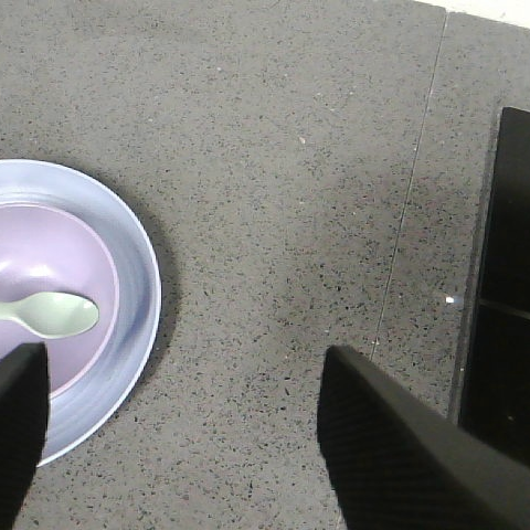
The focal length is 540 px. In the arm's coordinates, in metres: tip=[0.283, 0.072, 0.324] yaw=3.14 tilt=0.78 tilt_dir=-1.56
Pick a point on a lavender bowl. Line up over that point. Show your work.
Lavender bowl: at (1, 229)
Spot straight below the gripper: (183, 448)
Error right in the image ≈ -0.127 m
Error up in the image ≈ 0.140 m
Image right, in the arm's axes = (cos(yaw), sin(yaw)) = (cos(3.14), sin(3.14)) = (-1.000, 0.002)
Image up, in the arm's axes = (-sin(yaw), cos(yaw)) = (-0.002, -1.000)
Move = error right × image right + error up × image up = -0.127 × (-1.000, 0.002) + 0.140 × (-0.002, -1.000) = (0.127, -0.140) m
New position = tip + move = (0.283, 0.072) + (0.127, -0.140) = (0.410, -0.068) m
Distance to move = √(0.127² + (-0.140)²) = 0.189 m
Lined up before moving (within 0.02 m)? 0.189 ≥ 0.02, so no
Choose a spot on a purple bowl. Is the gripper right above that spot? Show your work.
Purple bowl: at (8, 253)
Spot straight below the gripper: (183, 448)
Error right in the image ≈ -0.125 m
Error up in the image ≈ 0.128 m
Image right, in the arm's axes = (cos(yaw), sin(yaw)) = (cos(3.14), sin(3.14)) = (-1.000, 0.002)
Image up, in the arm's axes = (-sin(yaw), cos(yaw)) = (-0.002, -1.000)
Move = error right × image right + error up × image up = -0.125 × (-1.000, 0.002) + 0.128 × (-0.002, -1.000) = (0.125, -0.128) m
New position = tip + move = (0.283, 0.072) + (0.125, -0.128) = (0.408, -0.056) m
Distance to move = √(0.125² + (-0.128)²) = 0.179 m
Lined up (within 0.02 m)? 0.179 ≥ 0.02, so no
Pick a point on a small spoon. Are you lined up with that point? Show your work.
Small spoon: at (54, 315)
Spot straight below the gripper: (183, 448)
Error right in the image ≈ -0.087 m
Error up in the image ≈ 0.082 m
Image right, in the arm's axes = (cos(yaw), sin(yaw)) = (cos(3.14), sin(3.14)) = (-1.000, 0.002)
Image up, in the arm's axes = (-sin(yaw), cos(yaw)) = (-0.002, -1.000)
Move = error right × image right + error up × image up = -0.087 × (-1.000, 0.002) + 0.082 × (-0.002, -1.000) = (0.087, -0.082) m
New position = tip + move = (0.283, 0.072) + (0.087, -0.082) = (0.370, -0.010) m
Distance to move = √(0.087² + (-0.082)²) = 0.120 m
Lined up (within 0.02 m)? 0.120 ≥ 0.02, so no
